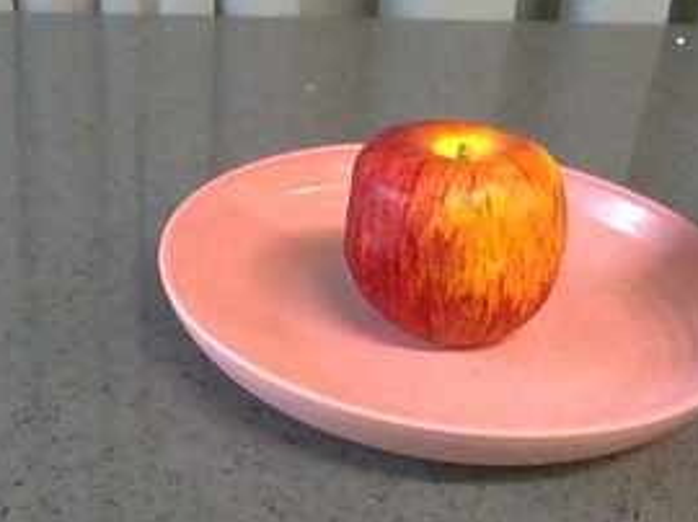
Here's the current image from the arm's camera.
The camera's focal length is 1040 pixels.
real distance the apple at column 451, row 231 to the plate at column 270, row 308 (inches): 3.1
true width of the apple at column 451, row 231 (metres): 0.066
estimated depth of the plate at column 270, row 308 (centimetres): 35.1
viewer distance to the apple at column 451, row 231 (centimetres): 29.3
